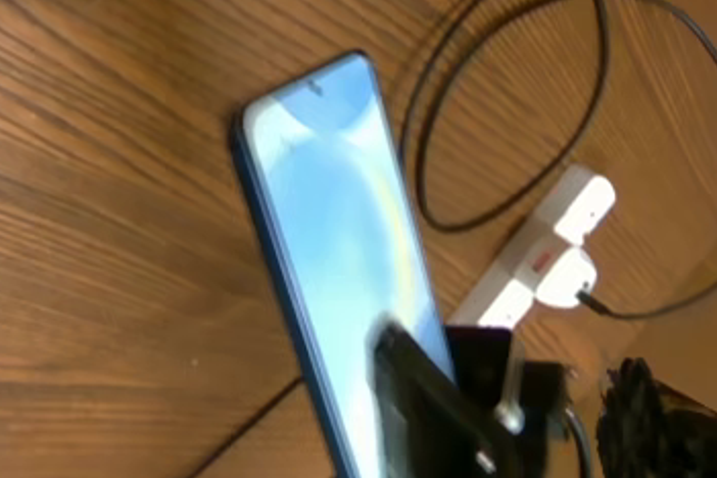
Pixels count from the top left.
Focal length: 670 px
For the white adapter located at x=544, y=270, what's the left/right correction for the gripper in centimeters?
Answer: The side offset from the fingertips to the white adapter located at x=544, y=270 works out to 18.4 cm right.
Relative to my fingertips, how far to the side is the phone located at x=311, y=131 in centimeters?
Answer: The sideways correction needed to align the end effector with the phone located at x=311, y=131 is 0.4 cm right.
Along the approach axis only, how far from the fingertips to the phone located at x=311, y=131 in centimeters?
Answer: Counting only the direction the gripper points, the phone located at x=311, y=131 is ahead of the jaw tips by 10.6 cm.
remaining gripper advance to the white adapter located at x=544, y=270 in centimeters?
Answer: Only counting the approach direction, the white adapter located at x=544, y=270 is forward of the fingertip plane by 34.2 cm.
